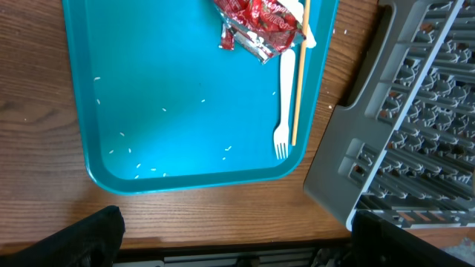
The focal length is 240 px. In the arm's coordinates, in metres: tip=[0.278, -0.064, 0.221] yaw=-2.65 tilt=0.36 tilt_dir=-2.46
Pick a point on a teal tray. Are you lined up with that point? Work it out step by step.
Teal tray: at (148, 148)
Spot straight below the gripper: (173, 94)
Gap right in the image ≈ -0.037 m
Gap up in the image ≈ -0.067 m
Image right, in the arm's axes = (cos(yaw), sin(yaw)) = (cos(-2.65), sin(-2.65)) = (-0.882, -0.472)
Image up, in the arm's axes = (-sin(yaw), cos(yaw)) = (0.472, -0.882)
Move = gap right × image right + gap up × image up = -0.037 × (-0.882, -0.472) + (-0.067) × (0.472, -0.882) = (0.001, 0.077) m
New position = tip + move = (0.278, -0.064) + (0.001, 0.077) = (0.279, 0.013) m
Length of the move = √(0.001² + 0.077²) = 0.077 m
Lined up (within 0.02 m)? 0.077 ≥ 0.02, so no
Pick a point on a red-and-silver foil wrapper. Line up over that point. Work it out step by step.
Red-and-silver foil wrapper: at (259, 21)
Spot straight below the gripper: (173, 94)
Gap right in the image ≈ 0.087 m
Gap up in the image ≈ 0.080 m
Image right, in the arm's axes = (cos(yaw), sin(yaw)) = (cos(-2.65), sin(-2.65)) = (-0.882, -0.472)
Image up, in the arm's axes = (-sin(yaw), cos(yaw)) = (0.472, -0.882)
Move = gap right × image right + gap up × image up = 0.087 × (-0.882, -0.472) + 0.080 × (0.472, -0.882) = (-0.039, -0.112) m
New position = tip + move = (0.278, -0.064) + (-0.039, -0.112) = (0.239, -0.176) m
Length of the move = √((-0.039)² + (-0.112)²) = 0.119 m
Lined up before the move (within 0.02 m)? 0.119 ≥ 0.02, so no
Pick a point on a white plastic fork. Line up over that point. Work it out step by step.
White plastic fork: at (284, 96)
Spot straight below the gripper: (173, 94)
Gap right in the image ≈ 0.150 m
Gap up in the image ≈ -0.012 m
Image right, in the arm's axes = (cos(yaw), sin(yaw)) = (cos(-2.65), sin(-2.65)) = (-0.882, -0.472)
Image up, in the arm's axes = (-sin(yaw), cos(yaw)) = (0.472, -0.882)
Move = gap right × image right + gap up × image up = 0.150 × (-0.882, -0.472) + (-0.012) × (0.472, -0.882) = (-0.138, -0.060) m
New position = tip + move = (0.278, -0.064) + (-0.138, -0.060) = (0.140, -0.124) m
Length of the move = √((-0.138)² + (-0.060)²) = 0.150 m
Lined up before the move (within 0.02 m)? 0.150 ≥ 0.02, so no
